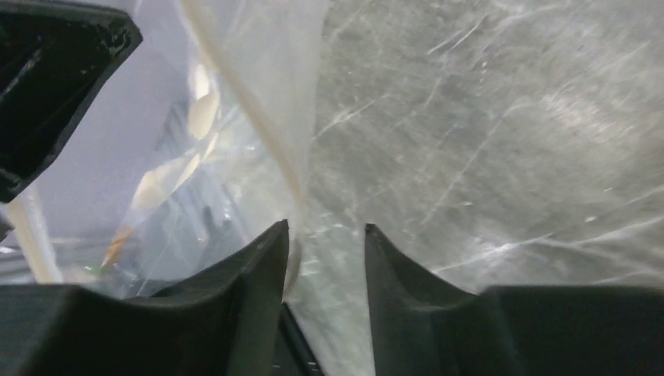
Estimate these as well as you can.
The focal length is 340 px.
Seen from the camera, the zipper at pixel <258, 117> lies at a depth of 348mm.
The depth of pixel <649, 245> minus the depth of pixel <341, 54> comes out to -116mm.
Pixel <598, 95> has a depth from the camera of 164mm.
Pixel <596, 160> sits 166mm from the camera.
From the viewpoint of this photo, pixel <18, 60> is 116mm away.
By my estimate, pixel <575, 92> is 170mm from the camera.
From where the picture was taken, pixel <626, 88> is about 157mm away.
